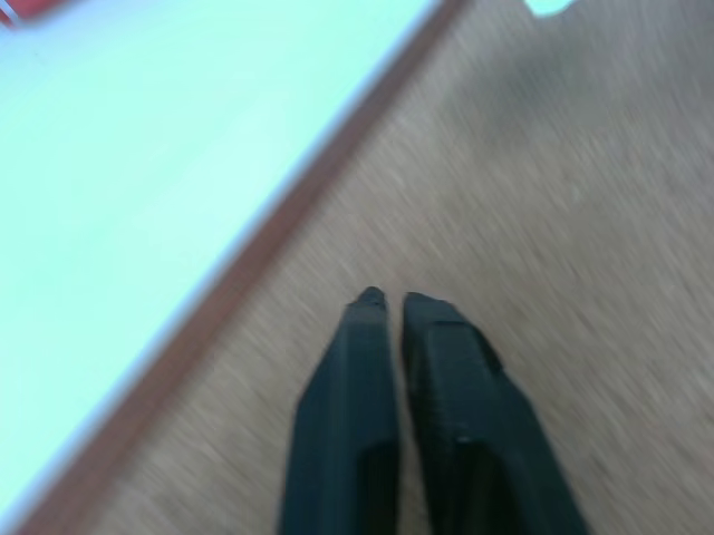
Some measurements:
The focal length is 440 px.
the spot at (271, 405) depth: 11.9cm
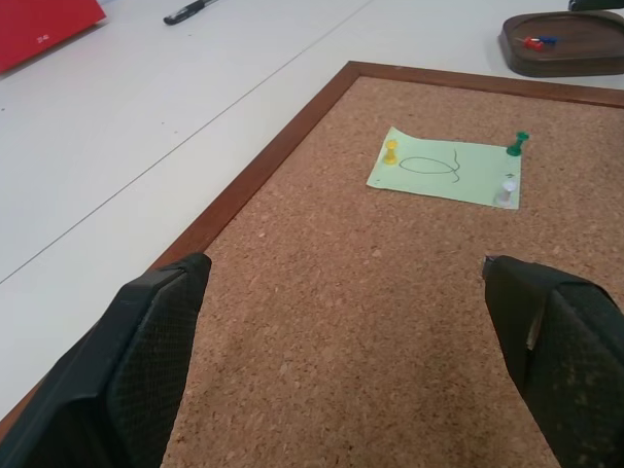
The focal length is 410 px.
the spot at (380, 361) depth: 14.7cm
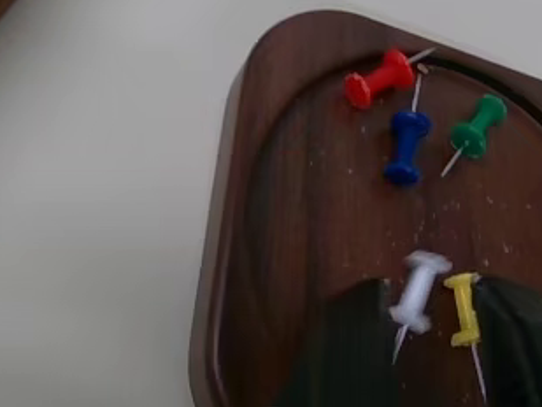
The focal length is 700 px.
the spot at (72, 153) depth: 11.8cm
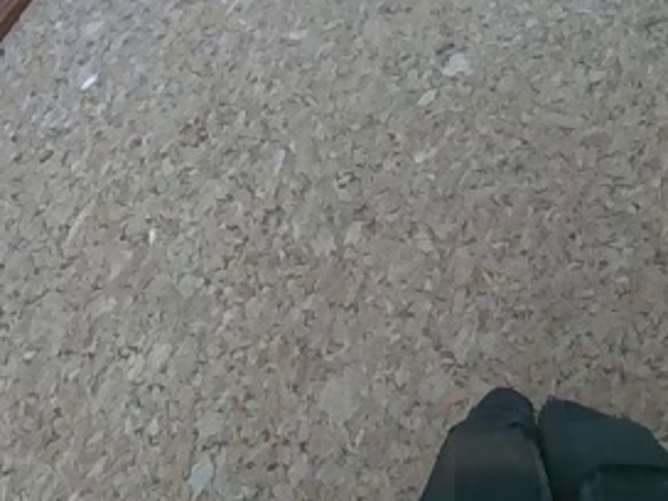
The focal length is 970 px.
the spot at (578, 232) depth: 11.5cm
